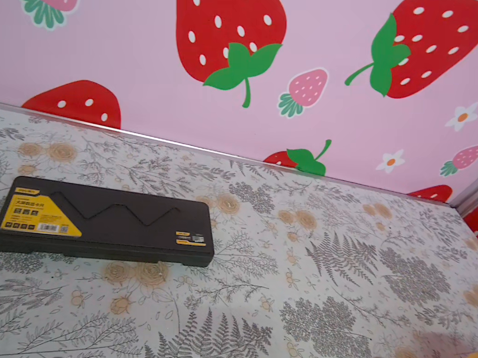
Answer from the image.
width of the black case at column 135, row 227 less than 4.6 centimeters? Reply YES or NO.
NO
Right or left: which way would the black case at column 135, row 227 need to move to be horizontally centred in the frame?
right
